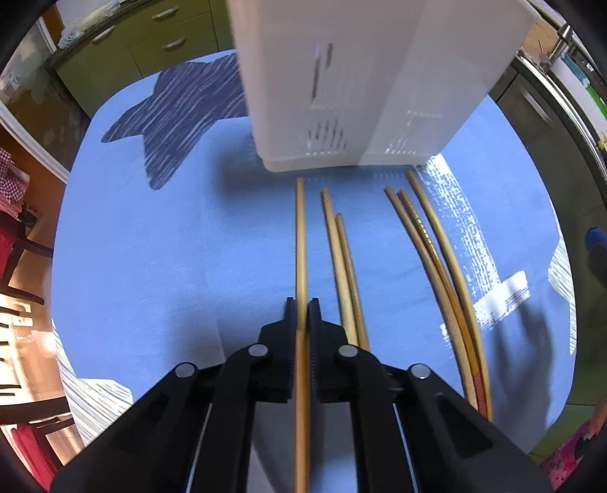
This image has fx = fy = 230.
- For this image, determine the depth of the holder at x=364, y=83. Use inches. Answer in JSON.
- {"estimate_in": 3.3}
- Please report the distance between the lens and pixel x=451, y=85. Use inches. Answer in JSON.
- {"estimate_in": 3.1}
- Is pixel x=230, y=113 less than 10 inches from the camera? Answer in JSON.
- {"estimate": true}
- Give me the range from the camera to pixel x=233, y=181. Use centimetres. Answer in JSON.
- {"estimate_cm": 15.1}
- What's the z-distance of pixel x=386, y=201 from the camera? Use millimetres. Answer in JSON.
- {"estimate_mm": 151}
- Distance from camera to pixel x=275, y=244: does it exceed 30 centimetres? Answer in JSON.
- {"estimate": false}
